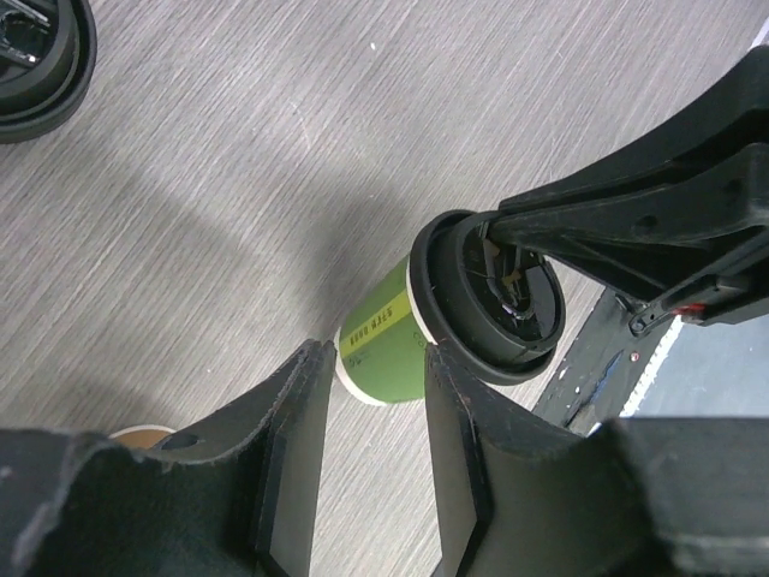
Advance the TCP 200 mm along its approach direction: would it remain short of the black lid seen at <46, 35>? No.
teleop check: sideways distance from claw to the green cup seen at <425, 301>? Tell me briefly. Something like 21 mm right.
how far do I still have to push forward to be even with the green cup seen at <425, 301>
Tell me briefly. Something like 44 mm.
How far do I shift left or right to line up with the black lid seen at <46, 35>? Tell me briefly. My estimate is 126 mm left.
